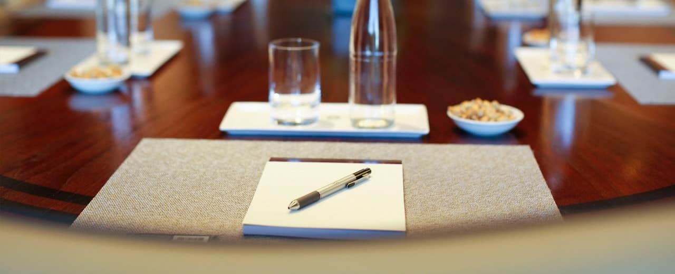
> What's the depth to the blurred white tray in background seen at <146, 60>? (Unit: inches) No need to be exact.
In camera coordinates, the blurred white tray in background seen at <146, 60> has a depth of 68 in.
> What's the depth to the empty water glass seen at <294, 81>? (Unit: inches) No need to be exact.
In camera coordinates, the empty water glass seen at <294, 81> has a depth of 52 in.
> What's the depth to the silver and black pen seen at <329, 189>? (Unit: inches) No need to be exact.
In camera coordinates, the silver and black pen seen at <329, 189> has a depth of 44 in.
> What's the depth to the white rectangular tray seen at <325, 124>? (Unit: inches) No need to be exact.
In camera coordinates, the white rectangular tray seen at <325, 124> has a depth of 53 in.
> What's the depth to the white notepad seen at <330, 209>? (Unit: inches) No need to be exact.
In camera coordinates, the white notepad seen at <330, 209> has a depth of 42 in.
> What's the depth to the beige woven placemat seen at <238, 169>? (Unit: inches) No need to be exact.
In camera coordinates, the beige woven placemat seen at <238, 169> has a depth of 48 in.
